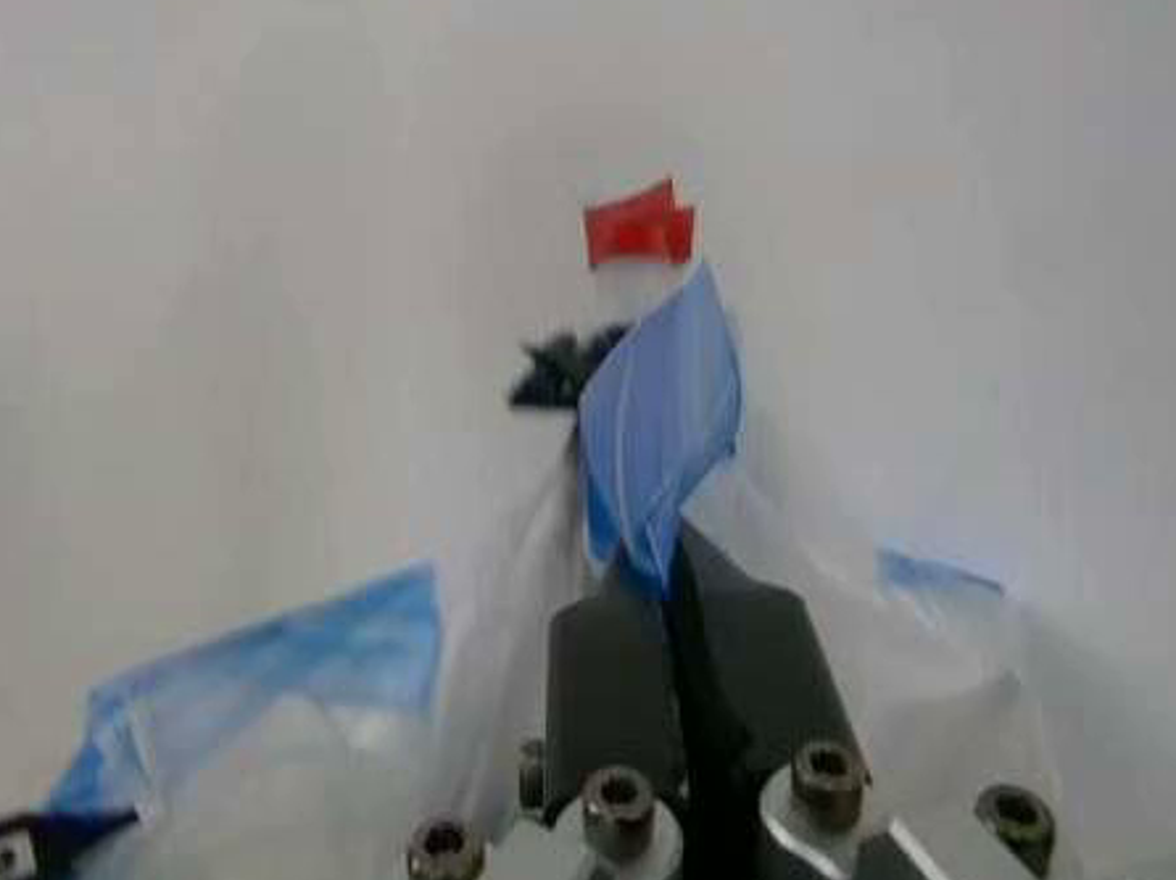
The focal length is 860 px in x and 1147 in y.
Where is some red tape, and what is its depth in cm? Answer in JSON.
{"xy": [636, 225], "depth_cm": 44.6}
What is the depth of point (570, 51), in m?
0.464
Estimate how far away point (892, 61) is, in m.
0.393
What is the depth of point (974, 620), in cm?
34.8
